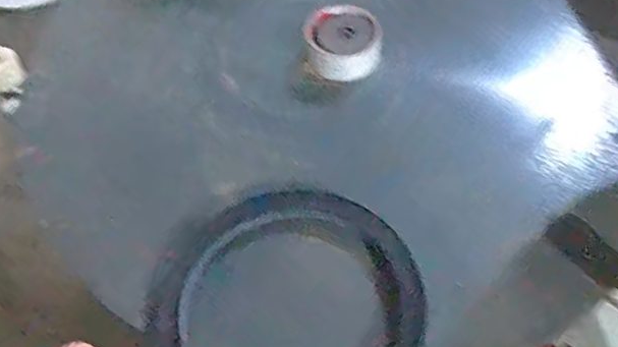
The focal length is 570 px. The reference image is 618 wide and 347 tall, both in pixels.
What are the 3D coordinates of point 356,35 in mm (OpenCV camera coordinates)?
(54, -157, 644)

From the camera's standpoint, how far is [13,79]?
635 millimetres

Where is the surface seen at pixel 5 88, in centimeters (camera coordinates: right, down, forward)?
(-33.4, -9.4, 63.7)

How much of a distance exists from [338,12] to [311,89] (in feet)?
0.331

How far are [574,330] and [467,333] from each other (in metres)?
0.235

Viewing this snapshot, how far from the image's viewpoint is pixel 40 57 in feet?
2.453

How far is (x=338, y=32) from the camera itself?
645 mm

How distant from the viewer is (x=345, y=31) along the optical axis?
25.40 inches

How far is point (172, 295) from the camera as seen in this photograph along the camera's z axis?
52.2cm

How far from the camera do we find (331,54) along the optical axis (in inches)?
25.23

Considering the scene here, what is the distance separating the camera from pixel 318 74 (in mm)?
638

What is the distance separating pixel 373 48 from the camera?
0.642 meters

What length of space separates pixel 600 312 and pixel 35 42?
73.3cm

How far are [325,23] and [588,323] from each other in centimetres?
41.3

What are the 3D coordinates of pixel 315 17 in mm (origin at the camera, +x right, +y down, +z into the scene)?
(7, -180, 658)

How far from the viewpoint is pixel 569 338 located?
0.541m
